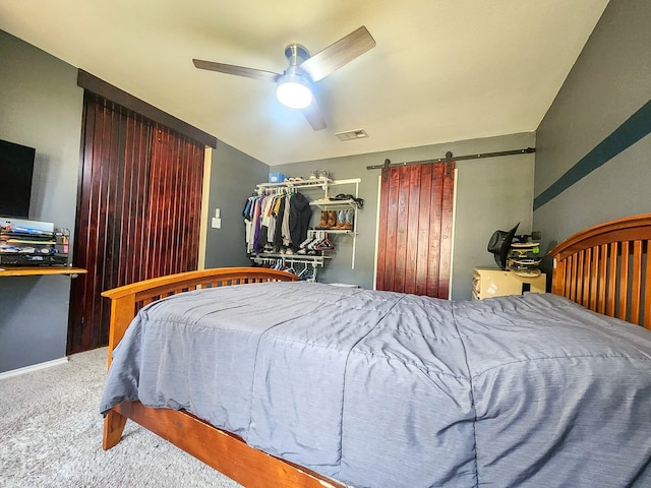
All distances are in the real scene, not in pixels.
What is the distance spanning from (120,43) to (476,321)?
285 cm

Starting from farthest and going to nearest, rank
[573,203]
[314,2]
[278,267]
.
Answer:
[278,267] > [573,203] > [314,2]

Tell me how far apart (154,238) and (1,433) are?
1809 millimetres

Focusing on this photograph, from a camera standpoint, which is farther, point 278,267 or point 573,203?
point 278,267

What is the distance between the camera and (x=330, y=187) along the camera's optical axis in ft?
12.2

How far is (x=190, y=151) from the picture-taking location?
3.04 metres

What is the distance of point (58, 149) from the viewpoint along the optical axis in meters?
1.96

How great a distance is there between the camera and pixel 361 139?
3090 millimetres

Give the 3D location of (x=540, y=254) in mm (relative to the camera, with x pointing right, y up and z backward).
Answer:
(1931, -96, -2223)

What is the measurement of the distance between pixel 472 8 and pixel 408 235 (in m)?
2.20

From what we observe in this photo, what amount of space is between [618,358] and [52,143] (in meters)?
3.28

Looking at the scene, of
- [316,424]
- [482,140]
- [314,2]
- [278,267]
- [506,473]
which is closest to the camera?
[506,473]

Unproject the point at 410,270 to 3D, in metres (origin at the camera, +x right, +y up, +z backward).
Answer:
(1.09, -0.35, -3.18)

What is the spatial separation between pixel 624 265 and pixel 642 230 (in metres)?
0.16

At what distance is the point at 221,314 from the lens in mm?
989

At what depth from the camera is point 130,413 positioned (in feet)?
3.65

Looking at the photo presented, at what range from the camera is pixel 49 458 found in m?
1.09

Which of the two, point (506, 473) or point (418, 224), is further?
point (418, 224)

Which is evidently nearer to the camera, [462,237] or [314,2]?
[314,2]

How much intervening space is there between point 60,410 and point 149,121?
101 inches

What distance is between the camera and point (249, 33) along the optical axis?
1.62 meters

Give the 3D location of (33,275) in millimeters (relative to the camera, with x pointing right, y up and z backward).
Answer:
(-2077, -220, -1759)

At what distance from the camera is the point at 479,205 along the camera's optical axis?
2900mm
